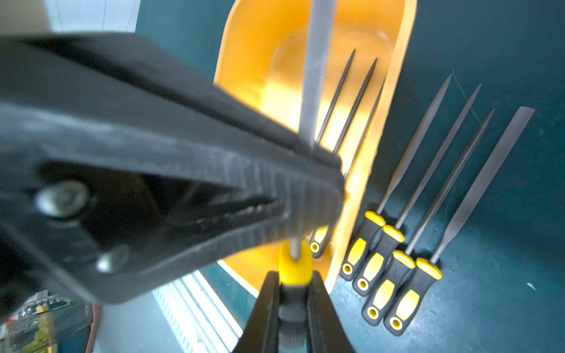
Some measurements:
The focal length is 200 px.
Q: Now find how far the surface at column 435, row 247 is from the surface at column 470, row 173.
A: approx. 5.7 centimeters
Q: Now find how far the surface at column 63, row 22 is from the surface at column 411, row 151.
A: approx. 65.6 centimeters
Q: Now find how far the surface at column 360, row 234 is from the surface at column 456, row 273.
A: approx. 6.9 centimeters
Q: Tell me the distance between the camera and the surface at column 456, row 273.
A: approx. 14.5 centimeters
Q: The surface at column 63, row 22 vs the surface at column 470, row 173: is the first one nearer the camera?
A: no
Q: If I'm looking through this camera, how far away is the surface at column 305, row 297?
A: approx. 7.3 centimeters
